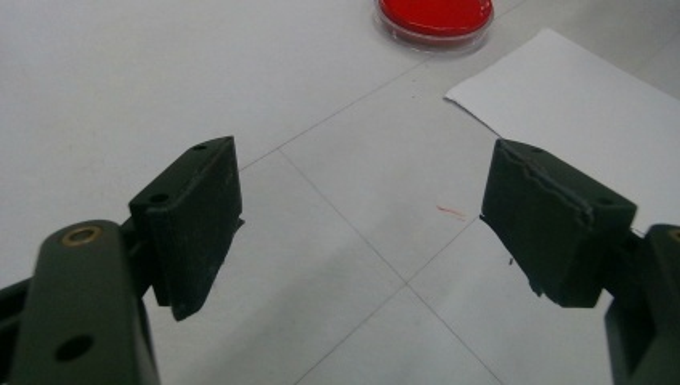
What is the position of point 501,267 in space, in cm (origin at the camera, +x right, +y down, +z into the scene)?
(6.9, 3.2, 14.9)

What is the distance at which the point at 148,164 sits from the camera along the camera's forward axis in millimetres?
173

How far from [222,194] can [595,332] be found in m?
0.15

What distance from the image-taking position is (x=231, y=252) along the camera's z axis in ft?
0.49

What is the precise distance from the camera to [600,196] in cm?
7.2

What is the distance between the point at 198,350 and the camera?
128mm

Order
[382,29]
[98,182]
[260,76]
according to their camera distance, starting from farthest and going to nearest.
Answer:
[382,29]
[260,76]
[98,182]

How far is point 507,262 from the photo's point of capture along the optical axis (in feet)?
0.49

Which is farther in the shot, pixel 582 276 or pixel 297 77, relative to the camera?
pixel 297 77

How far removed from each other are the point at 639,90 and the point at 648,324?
21.4 centimetres

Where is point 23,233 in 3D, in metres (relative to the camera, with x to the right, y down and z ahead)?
(-0.139, 0.018, 0.151)

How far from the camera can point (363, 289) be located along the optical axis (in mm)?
142

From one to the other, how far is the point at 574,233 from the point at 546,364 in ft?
0.28

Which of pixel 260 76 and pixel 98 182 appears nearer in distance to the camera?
pixel 98 182

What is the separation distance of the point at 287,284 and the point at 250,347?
0.03 m

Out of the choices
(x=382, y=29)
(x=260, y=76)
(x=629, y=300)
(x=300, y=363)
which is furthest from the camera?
(x=382, y=29)

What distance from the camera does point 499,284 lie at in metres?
0.14

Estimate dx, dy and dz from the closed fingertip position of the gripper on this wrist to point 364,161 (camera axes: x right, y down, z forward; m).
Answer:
(0.008, -0.011, 0.070)

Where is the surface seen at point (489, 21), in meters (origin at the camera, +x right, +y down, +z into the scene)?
(0.098, -0.112, 0.227)

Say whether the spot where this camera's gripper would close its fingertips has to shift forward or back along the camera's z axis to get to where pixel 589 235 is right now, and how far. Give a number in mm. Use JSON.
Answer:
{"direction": "back", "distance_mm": 38}

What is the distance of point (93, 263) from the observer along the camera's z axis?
5.9 centimetres

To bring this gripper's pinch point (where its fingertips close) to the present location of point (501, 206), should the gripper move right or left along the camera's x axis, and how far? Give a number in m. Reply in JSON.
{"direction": "right", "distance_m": 0.040}

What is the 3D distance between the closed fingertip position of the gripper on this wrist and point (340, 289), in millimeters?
56

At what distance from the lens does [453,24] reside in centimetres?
21.9

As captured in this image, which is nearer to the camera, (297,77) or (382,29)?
(297,77)

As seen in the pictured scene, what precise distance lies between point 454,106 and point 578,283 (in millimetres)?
143

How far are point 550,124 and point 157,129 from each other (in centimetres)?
21.6
